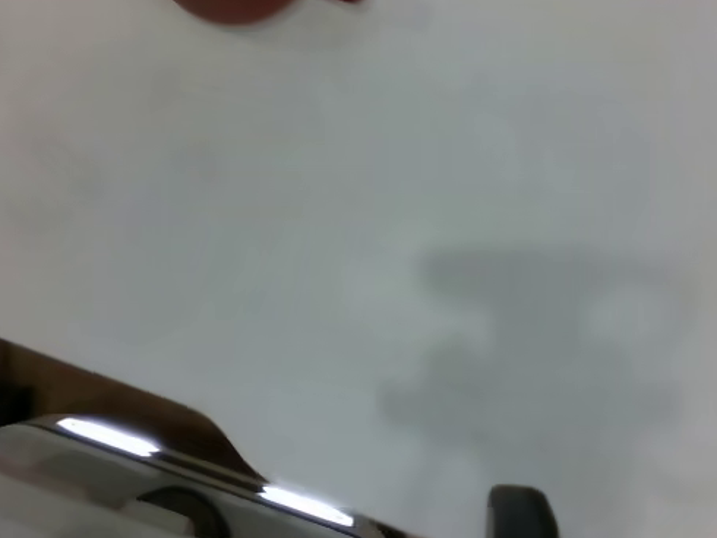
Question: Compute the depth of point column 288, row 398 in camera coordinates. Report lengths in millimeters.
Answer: 526 millimeters

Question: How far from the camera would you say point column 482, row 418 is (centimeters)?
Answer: 51.9 centimeters

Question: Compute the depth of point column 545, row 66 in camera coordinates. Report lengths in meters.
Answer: 0.518 meters

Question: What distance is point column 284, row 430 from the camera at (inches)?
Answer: 20.7 inches

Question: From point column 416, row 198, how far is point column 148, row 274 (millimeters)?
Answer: 165 millimeters

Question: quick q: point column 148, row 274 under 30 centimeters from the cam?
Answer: No

